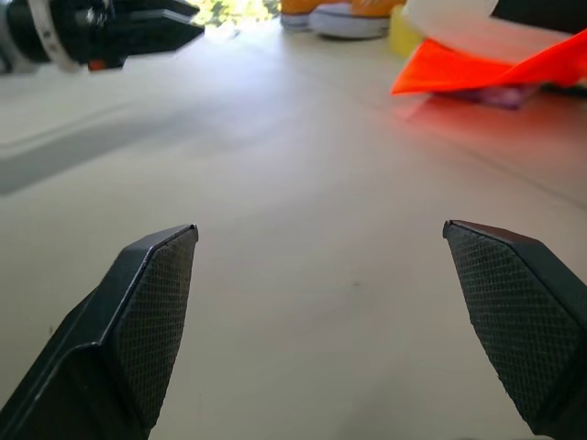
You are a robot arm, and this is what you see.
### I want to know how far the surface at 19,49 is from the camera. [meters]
Looks like 0.278 meters.

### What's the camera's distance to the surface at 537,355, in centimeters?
It's roughly 6.5 centimeters from the lens.

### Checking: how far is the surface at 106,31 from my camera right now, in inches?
Maybe 10.9 inches.

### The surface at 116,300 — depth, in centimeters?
The depth is 6.2 centimeters.

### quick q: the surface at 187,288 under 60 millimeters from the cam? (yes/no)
No.

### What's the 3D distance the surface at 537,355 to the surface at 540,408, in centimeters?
I'd say 0.9 centimeters.

